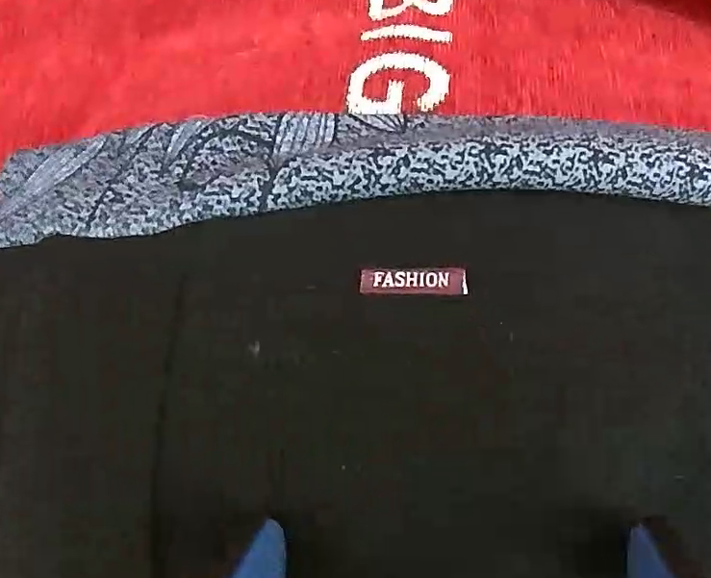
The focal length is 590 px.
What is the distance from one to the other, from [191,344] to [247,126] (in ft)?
0.250

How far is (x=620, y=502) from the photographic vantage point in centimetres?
12.8

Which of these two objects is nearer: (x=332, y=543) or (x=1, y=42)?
(x=332, y=543)

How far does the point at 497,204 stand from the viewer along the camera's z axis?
0.167m

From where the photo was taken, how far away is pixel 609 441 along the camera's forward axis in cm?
13.5

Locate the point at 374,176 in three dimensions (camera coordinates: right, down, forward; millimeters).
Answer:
(5, -34, 175)

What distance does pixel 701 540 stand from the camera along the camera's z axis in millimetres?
120

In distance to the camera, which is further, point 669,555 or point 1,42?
point 1,42

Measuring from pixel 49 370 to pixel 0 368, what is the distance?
24 mm

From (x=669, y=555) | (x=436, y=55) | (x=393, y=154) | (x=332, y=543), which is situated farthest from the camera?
(x=436, y=55)

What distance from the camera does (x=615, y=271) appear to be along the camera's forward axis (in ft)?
0.509

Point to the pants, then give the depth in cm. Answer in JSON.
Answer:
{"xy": [501, 444], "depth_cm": 13.8}

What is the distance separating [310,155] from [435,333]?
0.230 feet

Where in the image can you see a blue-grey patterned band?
(549, 165)

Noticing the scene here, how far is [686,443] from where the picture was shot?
0.434 ft

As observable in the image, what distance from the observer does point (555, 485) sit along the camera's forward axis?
0.132m

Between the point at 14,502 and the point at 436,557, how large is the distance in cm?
12.5

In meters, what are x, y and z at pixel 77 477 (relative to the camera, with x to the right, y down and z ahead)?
(-0.081, 0.050, 0.149)

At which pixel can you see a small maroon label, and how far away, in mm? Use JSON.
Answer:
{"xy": [412, 281], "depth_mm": 161}

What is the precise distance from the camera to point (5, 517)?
0.485 ft
